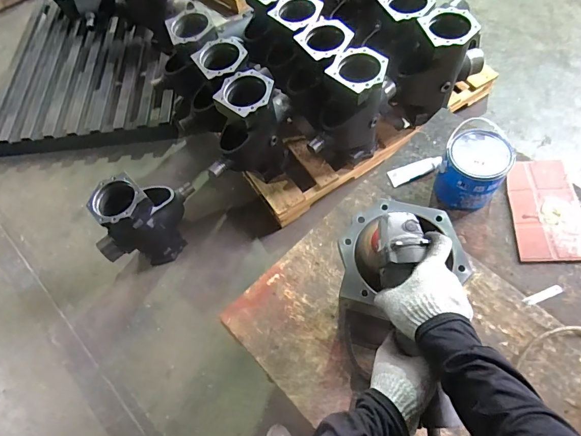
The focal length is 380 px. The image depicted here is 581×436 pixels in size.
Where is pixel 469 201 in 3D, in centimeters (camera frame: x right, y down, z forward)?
(47.3, -4.4, 99.3)

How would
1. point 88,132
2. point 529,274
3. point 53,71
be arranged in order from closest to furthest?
point 529,274 < point 88,132 < point 53,71

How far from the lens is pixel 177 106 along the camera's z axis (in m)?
1.85

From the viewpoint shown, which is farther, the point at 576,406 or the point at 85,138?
the point at 85,138

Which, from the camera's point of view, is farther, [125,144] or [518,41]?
[518,41]

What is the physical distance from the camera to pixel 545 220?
3.272 feet

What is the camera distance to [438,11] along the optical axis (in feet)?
4.47

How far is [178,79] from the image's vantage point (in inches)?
61.71

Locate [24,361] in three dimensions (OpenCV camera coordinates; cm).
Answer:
(-108.0, 58.4, 151.9)

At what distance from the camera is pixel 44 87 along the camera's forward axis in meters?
1.97

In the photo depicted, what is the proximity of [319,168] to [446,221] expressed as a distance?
1.05 meters

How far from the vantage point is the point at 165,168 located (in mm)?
1878

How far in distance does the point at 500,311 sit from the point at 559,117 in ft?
4.57

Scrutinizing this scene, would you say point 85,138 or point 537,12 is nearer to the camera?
point 85,138

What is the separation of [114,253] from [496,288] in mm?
1293

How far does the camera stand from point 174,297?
5.099ft

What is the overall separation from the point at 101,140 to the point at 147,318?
0.91 metres

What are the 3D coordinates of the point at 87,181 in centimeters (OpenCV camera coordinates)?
(-101.6, -18.3, 189.1)

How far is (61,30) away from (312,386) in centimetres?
223.8

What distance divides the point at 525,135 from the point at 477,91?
0.31 m

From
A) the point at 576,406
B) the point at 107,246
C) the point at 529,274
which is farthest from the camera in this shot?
the point at 107,246

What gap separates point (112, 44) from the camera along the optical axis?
1984mm

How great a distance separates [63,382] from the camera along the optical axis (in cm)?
146.0
